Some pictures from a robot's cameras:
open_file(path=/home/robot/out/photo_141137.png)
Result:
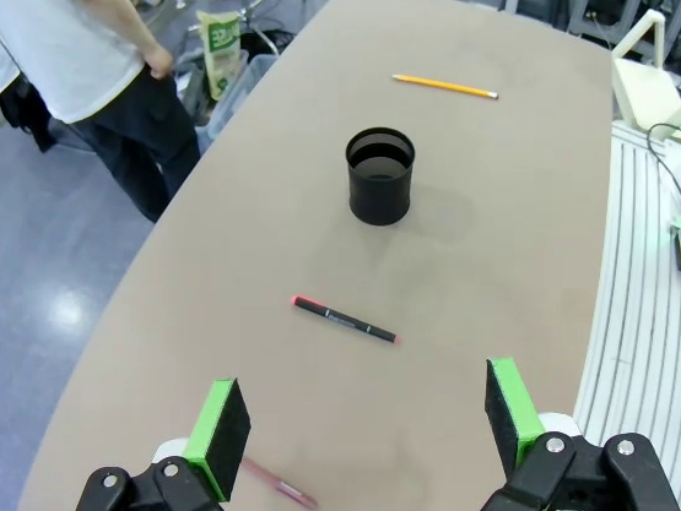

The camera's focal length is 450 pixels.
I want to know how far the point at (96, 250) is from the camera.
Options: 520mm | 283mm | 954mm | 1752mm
1752mm

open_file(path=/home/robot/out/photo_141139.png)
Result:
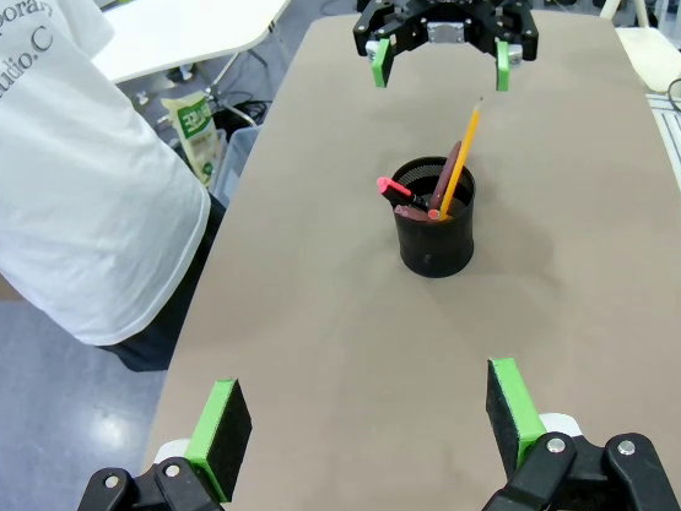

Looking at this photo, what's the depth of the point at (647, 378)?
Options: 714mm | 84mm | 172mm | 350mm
350mm

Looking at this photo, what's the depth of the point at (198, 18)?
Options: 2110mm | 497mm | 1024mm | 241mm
1024mm

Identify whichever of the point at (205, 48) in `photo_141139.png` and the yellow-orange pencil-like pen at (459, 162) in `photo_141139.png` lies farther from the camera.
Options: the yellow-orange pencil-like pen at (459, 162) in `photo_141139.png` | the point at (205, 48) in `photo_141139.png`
the point at (205, 48) in `photo_141139.png`

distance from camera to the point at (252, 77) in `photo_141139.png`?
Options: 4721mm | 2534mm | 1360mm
2534mm

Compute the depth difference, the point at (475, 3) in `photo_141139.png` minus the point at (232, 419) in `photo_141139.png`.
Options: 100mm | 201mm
201mm

